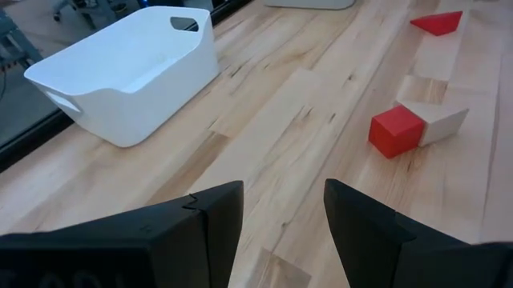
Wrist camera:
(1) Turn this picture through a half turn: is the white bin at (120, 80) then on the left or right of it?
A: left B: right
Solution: B: right
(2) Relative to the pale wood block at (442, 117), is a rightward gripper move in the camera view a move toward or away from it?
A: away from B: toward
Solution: B: toward
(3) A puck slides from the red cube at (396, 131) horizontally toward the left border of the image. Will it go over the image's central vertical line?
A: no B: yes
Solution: B: yes
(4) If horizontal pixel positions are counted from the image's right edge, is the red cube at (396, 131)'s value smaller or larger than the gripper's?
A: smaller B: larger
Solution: A: smaller
